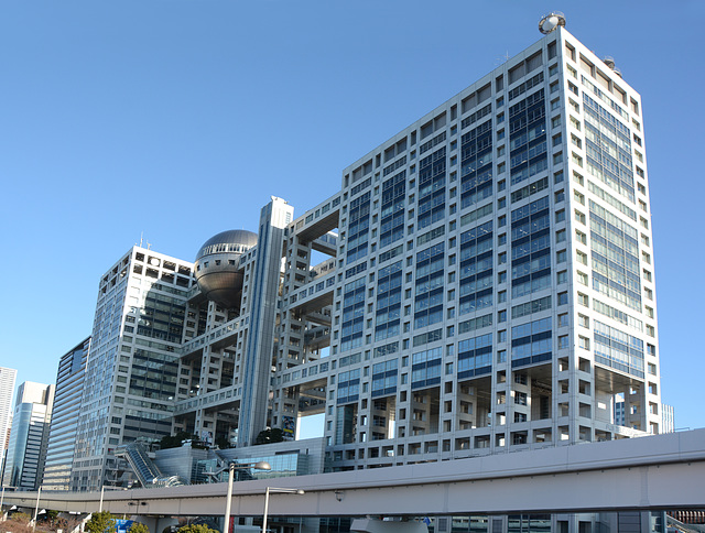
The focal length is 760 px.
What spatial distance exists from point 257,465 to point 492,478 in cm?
2061

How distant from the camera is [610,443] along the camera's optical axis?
4612 centimetres

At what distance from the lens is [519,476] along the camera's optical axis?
5169 centimetres

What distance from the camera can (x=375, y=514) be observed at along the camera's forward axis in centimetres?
6450

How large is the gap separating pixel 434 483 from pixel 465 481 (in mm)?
3496

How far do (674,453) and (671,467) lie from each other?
1358mm

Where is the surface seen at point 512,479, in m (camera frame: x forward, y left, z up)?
(52.75, -11.08, -14.73)

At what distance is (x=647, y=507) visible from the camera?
144 ft

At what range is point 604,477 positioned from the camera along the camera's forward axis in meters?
46.8

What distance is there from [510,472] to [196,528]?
2329 centimetres

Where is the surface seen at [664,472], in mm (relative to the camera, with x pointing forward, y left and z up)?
(43406, -17759, -11745)

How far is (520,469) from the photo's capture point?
5116 cm

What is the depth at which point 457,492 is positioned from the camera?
5703 cm

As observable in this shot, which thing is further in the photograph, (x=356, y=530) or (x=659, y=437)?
(x=356, y=530)

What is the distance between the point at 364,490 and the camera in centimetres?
6550

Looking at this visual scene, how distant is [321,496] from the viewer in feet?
231

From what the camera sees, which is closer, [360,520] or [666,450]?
[666,450]

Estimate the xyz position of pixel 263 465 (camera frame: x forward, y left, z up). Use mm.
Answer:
(39562, 4596, -10306)

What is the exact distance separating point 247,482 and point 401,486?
895 inches

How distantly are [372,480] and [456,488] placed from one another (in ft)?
28.9
